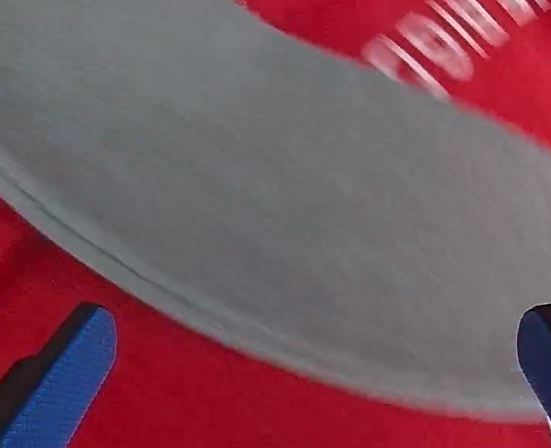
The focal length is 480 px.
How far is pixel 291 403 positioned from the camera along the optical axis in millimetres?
168

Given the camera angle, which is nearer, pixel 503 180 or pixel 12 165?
pixel 12 165

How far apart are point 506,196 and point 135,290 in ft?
0.564

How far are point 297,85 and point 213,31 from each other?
4.1cm

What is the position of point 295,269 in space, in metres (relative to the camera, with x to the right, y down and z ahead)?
(0.007, 0.016, 0.175)

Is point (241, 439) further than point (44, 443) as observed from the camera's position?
Yes

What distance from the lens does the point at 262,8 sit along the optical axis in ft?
0.652

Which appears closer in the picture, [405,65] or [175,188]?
[175,188]

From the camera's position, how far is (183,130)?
0.561ft

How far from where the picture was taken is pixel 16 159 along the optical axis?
0.484 ft

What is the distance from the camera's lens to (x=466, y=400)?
0.623ft

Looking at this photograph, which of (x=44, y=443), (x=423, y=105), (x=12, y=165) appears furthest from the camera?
(x=423, y=105)

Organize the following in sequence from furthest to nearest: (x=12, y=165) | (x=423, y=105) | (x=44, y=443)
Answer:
(x=423, y=105) > (x=12, y=165) > (x=44, y=443)

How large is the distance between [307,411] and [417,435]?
0.169 feet

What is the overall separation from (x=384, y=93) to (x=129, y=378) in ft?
0.517

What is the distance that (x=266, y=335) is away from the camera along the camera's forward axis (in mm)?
167

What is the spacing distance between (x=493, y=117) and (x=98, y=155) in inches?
7.82

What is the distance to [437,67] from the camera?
236mm

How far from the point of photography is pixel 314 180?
185 mm

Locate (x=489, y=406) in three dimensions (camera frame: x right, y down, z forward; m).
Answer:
(0.094, 0.086, 0.194)

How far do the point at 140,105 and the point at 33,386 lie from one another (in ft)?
0.369

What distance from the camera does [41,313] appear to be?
15.0 cm

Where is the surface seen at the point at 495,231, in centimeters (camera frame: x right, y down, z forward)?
(10.0, 0.5, 20.7)
